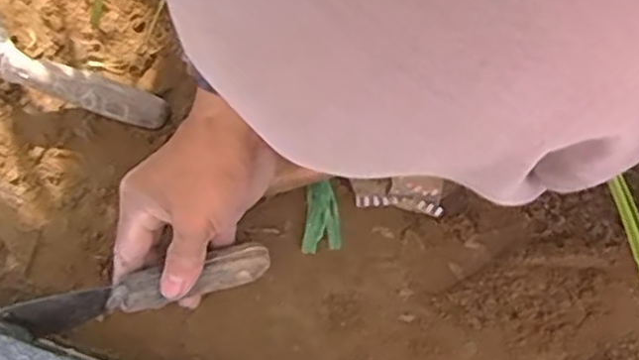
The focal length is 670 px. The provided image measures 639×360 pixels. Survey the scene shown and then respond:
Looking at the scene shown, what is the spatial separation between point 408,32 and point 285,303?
429mm

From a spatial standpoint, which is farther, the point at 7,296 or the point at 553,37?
the point at 7,296

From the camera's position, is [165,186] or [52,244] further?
[52,244]

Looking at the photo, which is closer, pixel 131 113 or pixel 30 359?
pixel 30 359

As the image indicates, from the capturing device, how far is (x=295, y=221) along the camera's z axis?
1.746 feet

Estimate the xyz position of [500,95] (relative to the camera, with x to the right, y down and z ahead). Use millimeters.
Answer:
(29, -14, 107)

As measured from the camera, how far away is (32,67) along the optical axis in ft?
1.761

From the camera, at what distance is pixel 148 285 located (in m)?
0.434

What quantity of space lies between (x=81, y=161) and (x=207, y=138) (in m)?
0.200

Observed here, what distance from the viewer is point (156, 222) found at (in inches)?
17.17

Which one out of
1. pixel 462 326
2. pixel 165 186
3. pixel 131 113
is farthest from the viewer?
pixel 131 113

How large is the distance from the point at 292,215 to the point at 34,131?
0.760ft

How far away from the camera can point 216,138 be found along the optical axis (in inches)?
15.59

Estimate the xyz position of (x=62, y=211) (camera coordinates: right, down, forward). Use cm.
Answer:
(-20.4, 2.5, 54.5)

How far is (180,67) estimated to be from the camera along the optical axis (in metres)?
0.578

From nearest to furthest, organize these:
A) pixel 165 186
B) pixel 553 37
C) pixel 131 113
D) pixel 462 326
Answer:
pixel 553 37
pixel 165 186
pixel 462 326
pixel 131 113

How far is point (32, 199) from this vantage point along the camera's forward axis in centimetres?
55.3

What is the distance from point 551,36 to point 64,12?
0.568m

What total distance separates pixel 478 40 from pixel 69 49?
549mm

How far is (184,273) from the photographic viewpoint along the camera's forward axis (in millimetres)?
430

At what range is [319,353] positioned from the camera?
503 mm

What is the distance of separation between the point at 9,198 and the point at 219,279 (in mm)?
212

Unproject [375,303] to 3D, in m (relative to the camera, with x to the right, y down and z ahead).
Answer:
(0.043, 0.093, 0.507)
